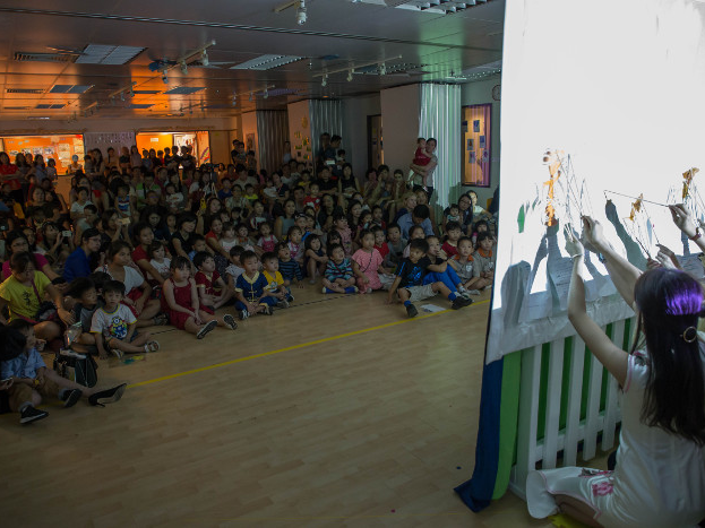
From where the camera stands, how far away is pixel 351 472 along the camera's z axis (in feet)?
9.25

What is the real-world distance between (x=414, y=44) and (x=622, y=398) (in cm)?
540

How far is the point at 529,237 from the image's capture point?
7.74ft

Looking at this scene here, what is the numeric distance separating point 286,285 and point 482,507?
164 inches

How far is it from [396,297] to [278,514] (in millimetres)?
3737

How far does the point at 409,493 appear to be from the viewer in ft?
8.66

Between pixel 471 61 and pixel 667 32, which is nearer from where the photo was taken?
pixel 667 32

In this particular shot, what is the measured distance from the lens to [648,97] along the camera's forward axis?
2.74 meters

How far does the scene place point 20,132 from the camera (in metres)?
15.4

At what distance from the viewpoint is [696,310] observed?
178cm

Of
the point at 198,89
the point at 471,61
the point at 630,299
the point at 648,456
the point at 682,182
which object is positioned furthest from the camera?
the point at 198,89

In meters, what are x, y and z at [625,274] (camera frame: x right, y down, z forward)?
(1.20, 0.04, 2.34)

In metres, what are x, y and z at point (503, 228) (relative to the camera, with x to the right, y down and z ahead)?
(0.65, -0.15, 2.28)

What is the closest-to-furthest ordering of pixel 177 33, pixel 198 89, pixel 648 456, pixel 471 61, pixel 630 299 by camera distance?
1. pixel 648 456
2. pixel 630 299
3. pixel 177 33
4. pixel 471 61
5. pixel 198 89

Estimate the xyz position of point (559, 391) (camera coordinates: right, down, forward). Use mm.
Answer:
(1044, 645, 2683)

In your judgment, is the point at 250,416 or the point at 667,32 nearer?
the point at 667,32

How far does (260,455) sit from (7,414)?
1987 millimetres

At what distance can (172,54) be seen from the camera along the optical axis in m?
6.23

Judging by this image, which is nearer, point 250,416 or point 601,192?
point 601,192

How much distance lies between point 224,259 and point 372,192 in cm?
407

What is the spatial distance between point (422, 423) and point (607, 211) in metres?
1.63

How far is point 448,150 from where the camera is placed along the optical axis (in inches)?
388

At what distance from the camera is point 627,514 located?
2075mm
